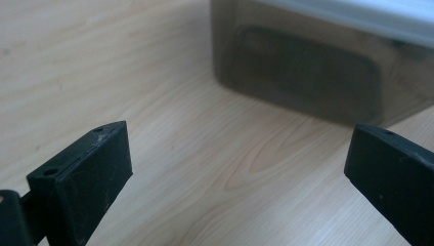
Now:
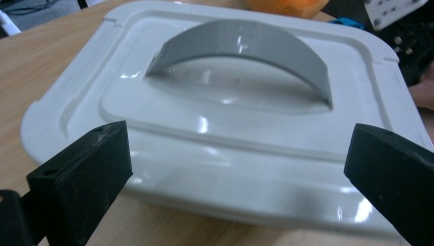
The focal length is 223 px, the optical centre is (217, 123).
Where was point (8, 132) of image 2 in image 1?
[99, 20]
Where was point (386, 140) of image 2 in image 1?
on the gripper
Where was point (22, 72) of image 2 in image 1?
out of view
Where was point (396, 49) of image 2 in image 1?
out of view
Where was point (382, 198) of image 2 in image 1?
on the gripper
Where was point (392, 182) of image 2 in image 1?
on the gripper
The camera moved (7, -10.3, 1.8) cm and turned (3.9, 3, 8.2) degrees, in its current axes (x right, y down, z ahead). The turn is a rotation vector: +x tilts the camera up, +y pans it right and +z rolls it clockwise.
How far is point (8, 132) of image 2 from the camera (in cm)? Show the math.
Same point in image 1: (99, 20)
Lens distortion: small
With the camera's turn undone = (99, 20) rotated by (-3.9, -3, -8.2) degrees = (74, 54)
Parallax in y = 54 − 132 = -78 px
Pixels from centre = 54 − 123 = -69 px
Depth = (focal length × move down − pixels from centre × move ahead) / parallax = (223 × (-10.3) − (-69) × 1.8) / (-78) = (-2296.9 − (-124.2)) / (-78) = -2172.7 / (-78) = 27.9 cm
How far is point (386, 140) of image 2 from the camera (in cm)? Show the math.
Same point in image 1: it moves with the camera, so can't triangulate
Estimated depth ≈ 7.3 cm
